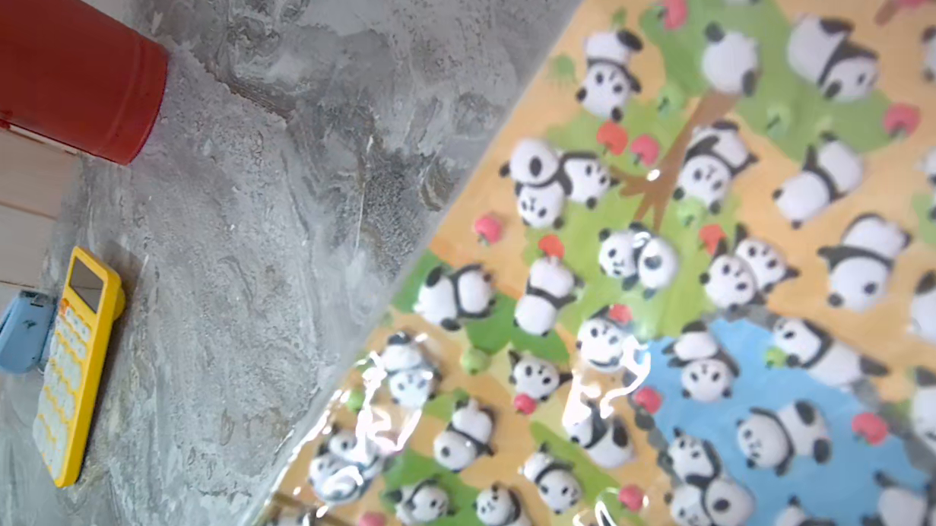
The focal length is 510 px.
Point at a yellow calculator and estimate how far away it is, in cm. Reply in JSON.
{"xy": [93, 301], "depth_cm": 34.9}
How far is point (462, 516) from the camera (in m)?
0.102
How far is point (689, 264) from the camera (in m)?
0.089
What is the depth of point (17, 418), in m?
0.452
